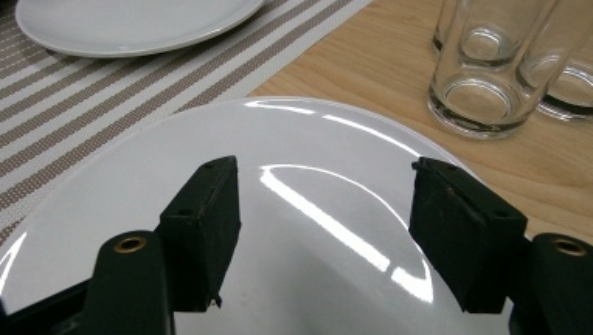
Question: Can you tell me whether point (384, 270) or point (117, 92) is closer to the camera? Return JSON.
Answer: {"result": "point (384, 270)"}

Question: Can you tell me whether point (73, 224) or point (551, 162) is closer to the camera? Return JSON.
Answer: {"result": "point (73, 224)"}

Question: Judge whether point (100, 210) lies more than 7 cm away from the camera. Return JSON.
Answer: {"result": true}

Question: What's the z-distance of point (317, 261) from the camera, in centimeters? Return JSON.
Answer: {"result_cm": 14}

Question: Camera-to-point (328, 250) range, in centimeters? Return JSON.
Answer: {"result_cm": 15}

Question: Point (100, 210) from point (551, 162), distance, in centimeters? Return JSON.
Answer: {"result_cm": 23}

